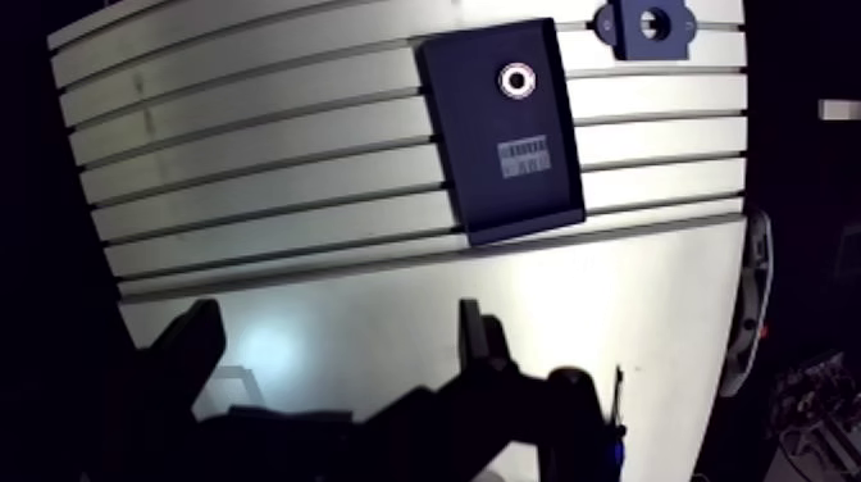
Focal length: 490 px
distance from camera to the small white label?
482mm
Give the true size of the small white label along its longest axis.
51mm
The small white label — how wide is it in reality?
35mm
